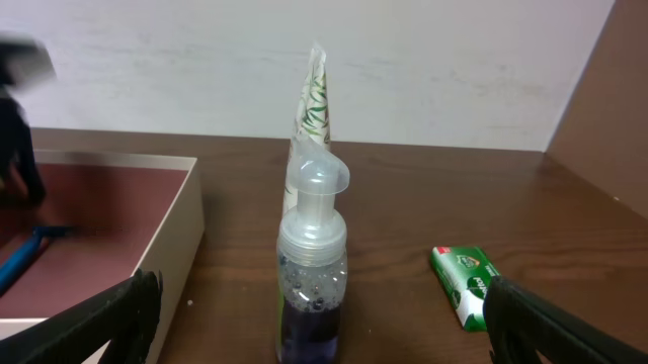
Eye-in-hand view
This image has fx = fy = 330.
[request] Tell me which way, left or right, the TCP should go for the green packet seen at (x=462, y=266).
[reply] right
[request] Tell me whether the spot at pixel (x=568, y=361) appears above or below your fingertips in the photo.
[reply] below
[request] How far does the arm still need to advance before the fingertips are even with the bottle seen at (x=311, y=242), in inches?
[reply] 3.2 inches
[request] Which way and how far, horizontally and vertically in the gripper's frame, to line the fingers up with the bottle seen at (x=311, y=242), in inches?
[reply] left 0.2 inches / down 1.4 inches
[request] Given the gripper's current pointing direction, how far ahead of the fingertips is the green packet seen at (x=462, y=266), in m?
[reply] 0.186 metres
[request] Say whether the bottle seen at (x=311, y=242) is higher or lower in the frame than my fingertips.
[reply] higher
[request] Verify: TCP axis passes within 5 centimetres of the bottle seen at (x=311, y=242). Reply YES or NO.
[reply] YES
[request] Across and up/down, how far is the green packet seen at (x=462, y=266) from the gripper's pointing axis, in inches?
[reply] right 5.4 inches / down 5.4 inches
